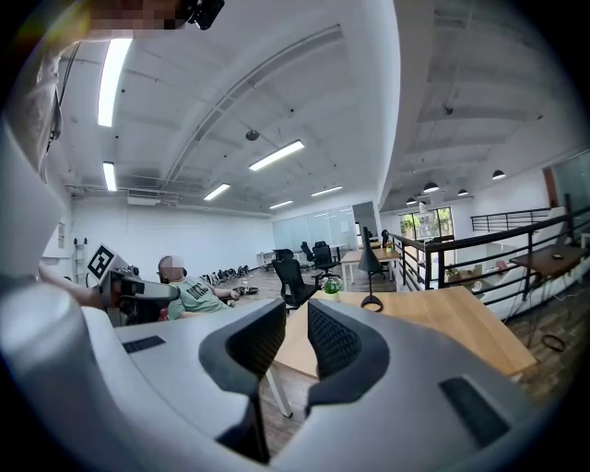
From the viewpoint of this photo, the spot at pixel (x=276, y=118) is 2273 mm away.
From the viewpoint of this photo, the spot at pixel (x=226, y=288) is 3972 mm away.
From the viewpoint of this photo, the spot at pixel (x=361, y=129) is 2733 mm away.
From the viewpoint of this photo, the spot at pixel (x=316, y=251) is 4022 mm away.
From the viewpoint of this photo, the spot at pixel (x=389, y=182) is 2565 mm away.
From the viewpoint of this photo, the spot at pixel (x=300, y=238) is 6288 mm away.
